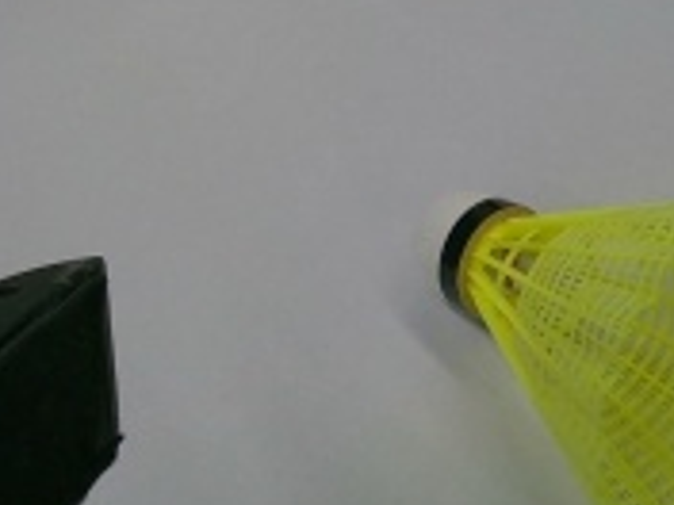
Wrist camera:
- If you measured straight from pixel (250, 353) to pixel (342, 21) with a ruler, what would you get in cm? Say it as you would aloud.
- twelve centimetres
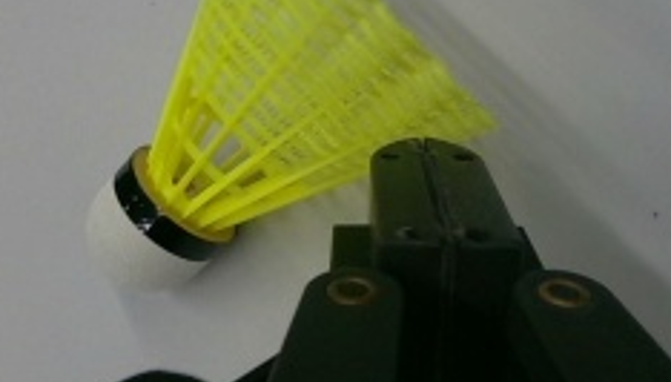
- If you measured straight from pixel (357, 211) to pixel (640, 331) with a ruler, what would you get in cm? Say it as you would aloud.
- six centimetres
